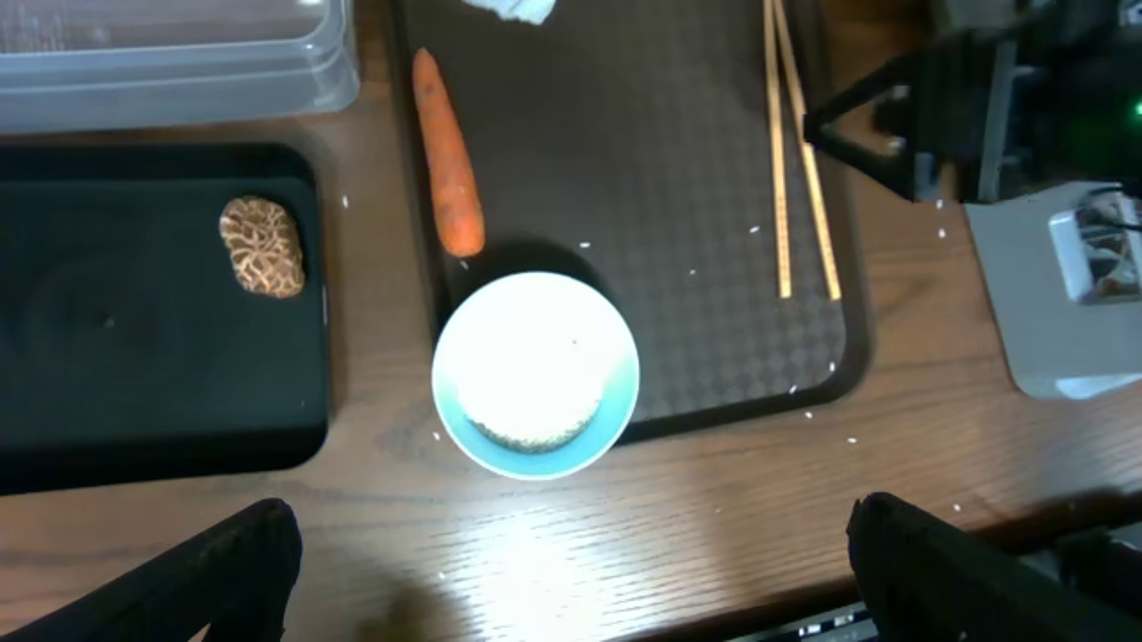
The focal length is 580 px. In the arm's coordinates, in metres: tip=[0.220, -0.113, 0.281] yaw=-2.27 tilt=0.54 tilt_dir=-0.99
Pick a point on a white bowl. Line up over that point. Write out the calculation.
White bowl: pixel (537, 377)
Spot straight below the gripper: (498, 399)
Gap right in the image ≈ 0.025 m
Gap up in the image ≈ 0.015 m
Image right, in the arm's axes = (cos(yaw), sin(yaw)) = (cos(-2.27), sin(-2.27)) = (-0.644, -0.765)
Image up, in the arm's axes = (-sin(yaw), cos(yaw)) = (0.765, -0.644)
Move = gap right × image right + gap up × image up = 0.025 × (-0.644, -0.765) + 0.015 × (0.765, -0.644) = (-0.005, -0.029) m
Goal = tip + move = (0.220, -0.113) + (-0.005, -0.029) = (0.215, -0.142) m
Distance to move = √((-0.005)² + (-0.029)²) = 0.029 m
Lined up already (within 0.02 m)? 0.029 ≥ 0.02, so no
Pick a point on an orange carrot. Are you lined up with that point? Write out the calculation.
Orange carrot: pixel (448, 179)
Spot straight below the gripper: (498, 399)
Gap right in the image ≈ -0.034 m
Gap up in the image ≈ 0.135 m
Image right, in the arm's axes = (cos(yaw), sin(yaw)) = (cos(-2.27), sin(-2.27)) = (-0.644, -0.765)
Image up, in the arm's axes = (-sin(yaw), cos(yaw)) = (0.765, -0.644)
Move = gap right × image right + gap up × image up = -0.034 × (-0.644, -0.765) + 0.135 × (0.765, -0.644) = (0.125, -0.061) m
Goal = tip + move = (0.220, -0.113) + (0.125, -0.061) = (0.345, -0.174) m
Distance to move = √(0.125² + (-0.061)²) = 0.139 m
Lined up (within 0.02 m)? 0.139 ≥ 0.02, so no
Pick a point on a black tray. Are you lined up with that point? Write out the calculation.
Black tray: pixel (107, 377)
Spot straight below the gripper: (498, 399)
Gap right in the image ≈ -0.233 m
Gap up in the image ≈ 0.012 m
Image right, in the arm's axes = (cos(yaw), sin(yaw)) = (cos(-2.27), sin(-2.27)) = (-0.644, -0.765)
Image up, in the arm's axes = (-sin(yaw), cos(yaw)) = (0.765, -0.644)
Move = gap right × image right + gap up × image up = -0.233 × (-0.644, -0.765) + 0.012 × (0.765, -0.644) = (0.159, 0.171) m
Goal = tip + move = (0.220, -0.113) + (0.159, 0.171) = (0.379, 0.058) m
Distance to move = √(0.159² + 0.171²) = 0.233 m
Lined up (within 0.02 m)? 0.233 ≥ 0.02, so no
